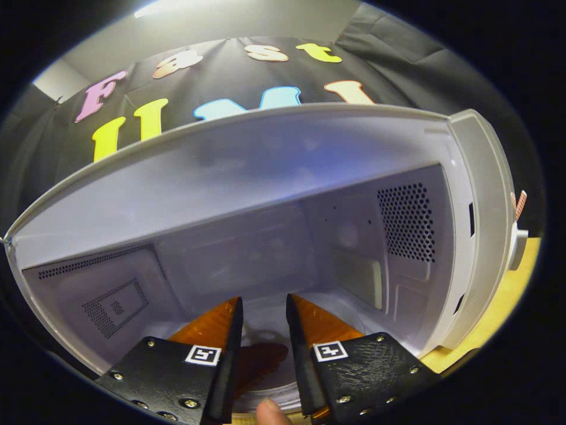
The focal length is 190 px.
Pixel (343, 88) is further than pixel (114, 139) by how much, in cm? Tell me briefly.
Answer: Looks like 12.2 centimeters.
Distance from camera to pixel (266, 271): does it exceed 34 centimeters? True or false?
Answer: False.
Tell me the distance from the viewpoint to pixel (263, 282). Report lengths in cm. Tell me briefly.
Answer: Pixel (263, 282) sits about 26.7 centimeters away.
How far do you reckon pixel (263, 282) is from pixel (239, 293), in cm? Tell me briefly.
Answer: About 4.2 centimeters apart.
